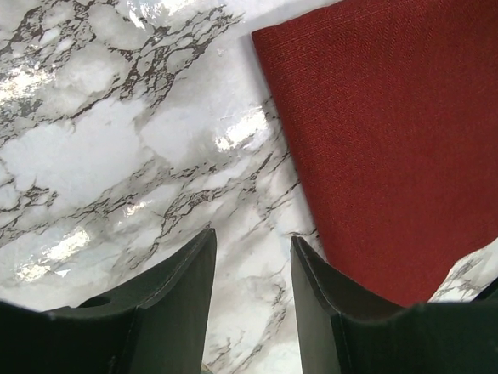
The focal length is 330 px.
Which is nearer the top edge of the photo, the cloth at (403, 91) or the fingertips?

The cloth at (403, 91)

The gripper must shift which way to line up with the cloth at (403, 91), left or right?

Right

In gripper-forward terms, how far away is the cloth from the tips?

Approx. 11 cm

